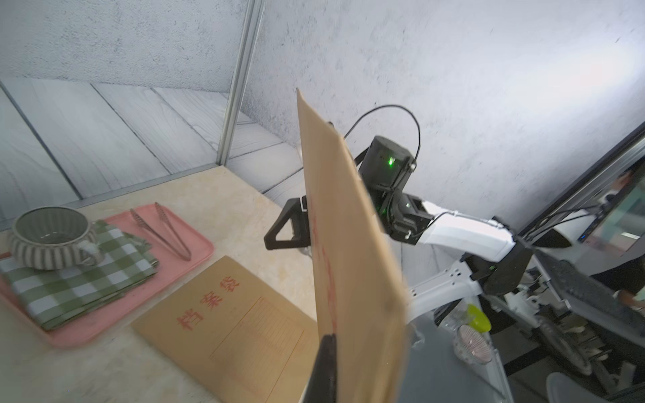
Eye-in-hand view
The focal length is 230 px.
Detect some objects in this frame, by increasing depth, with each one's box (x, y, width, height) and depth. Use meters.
1. pink tray: [0, 204, 214, 144]; 0.371 m
2. black keyboard: [534, 250, 111, 87]; 0.555 m

